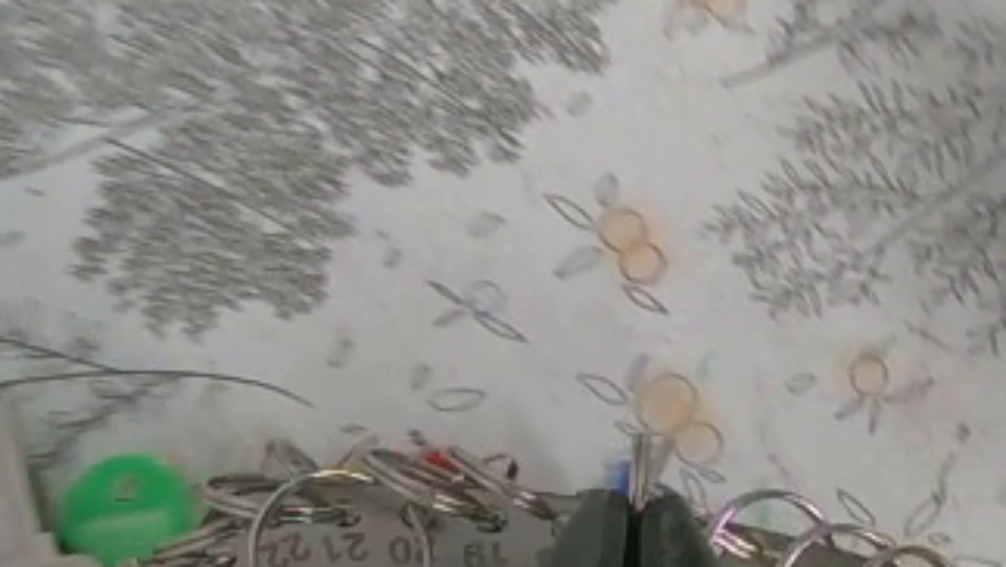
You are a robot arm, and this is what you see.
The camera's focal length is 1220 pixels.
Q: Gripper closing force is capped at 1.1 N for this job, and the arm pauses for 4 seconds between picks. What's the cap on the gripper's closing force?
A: 1.1 N
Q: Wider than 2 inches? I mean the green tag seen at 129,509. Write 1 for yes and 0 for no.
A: 0
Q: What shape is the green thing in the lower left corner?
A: Round, like a disc
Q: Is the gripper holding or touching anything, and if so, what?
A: Possibly a small blue item at its tips, but it's unclear
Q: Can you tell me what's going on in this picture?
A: A dark gripper points at a pale surface printed with grey leafy branches and orange circles, with metal rings, a green disc and a numbered strip along the bottom edge.
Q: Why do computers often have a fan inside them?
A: A fan moves air over the hot parts so they don't overheat.
